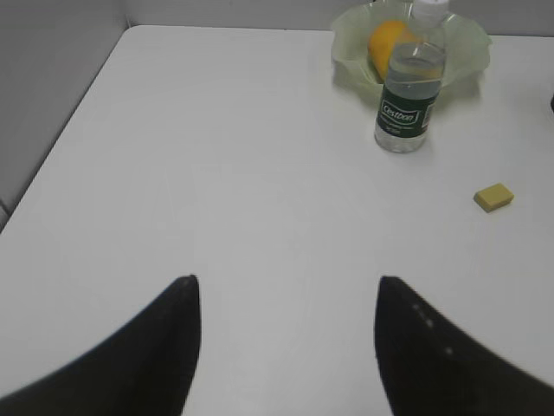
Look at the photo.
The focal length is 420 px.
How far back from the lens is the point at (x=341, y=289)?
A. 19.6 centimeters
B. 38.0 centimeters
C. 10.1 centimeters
B

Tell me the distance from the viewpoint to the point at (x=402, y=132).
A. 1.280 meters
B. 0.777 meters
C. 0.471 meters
C

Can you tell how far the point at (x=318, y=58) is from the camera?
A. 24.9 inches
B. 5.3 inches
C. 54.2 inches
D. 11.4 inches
A

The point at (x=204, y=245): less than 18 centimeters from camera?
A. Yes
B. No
B

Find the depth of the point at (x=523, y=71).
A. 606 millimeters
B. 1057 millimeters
A

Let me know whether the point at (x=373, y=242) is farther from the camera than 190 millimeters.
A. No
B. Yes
B

